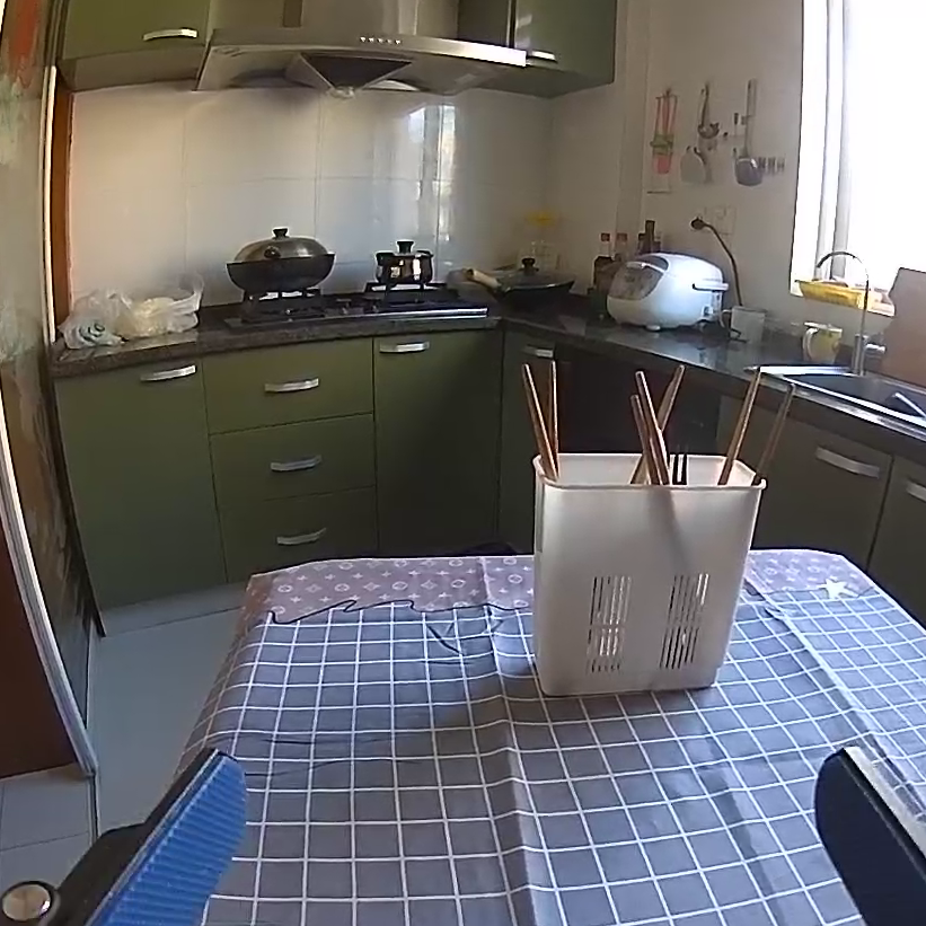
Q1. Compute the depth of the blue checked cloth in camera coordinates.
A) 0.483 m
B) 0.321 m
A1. B

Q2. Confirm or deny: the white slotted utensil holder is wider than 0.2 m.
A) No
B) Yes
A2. A

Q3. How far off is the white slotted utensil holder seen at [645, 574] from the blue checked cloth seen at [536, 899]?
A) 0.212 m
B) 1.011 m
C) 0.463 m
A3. A

